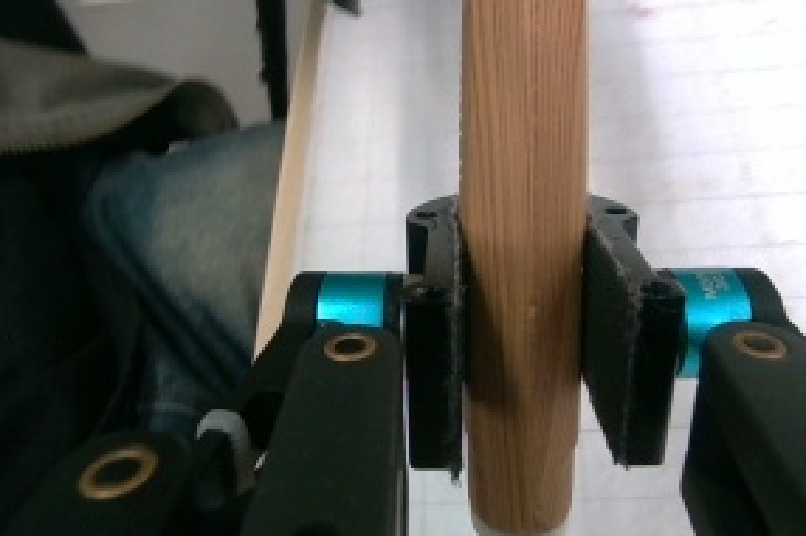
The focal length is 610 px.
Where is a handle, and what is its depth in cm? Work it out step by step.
Position in the image: (522, 212)
Edge pixels: (463, 221), (584, 221)
Span in the image = 584 − 463 = 121 px
Physical span ≈ 1.7 cm
Depth = focal length × physical span ÷ span in the image = 610 × 1.7 ÷ 121 = 8.6 cm
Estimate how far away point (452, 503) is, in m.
0.182
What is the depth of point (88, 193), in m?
0.356
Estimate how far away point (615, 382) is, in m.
0.077
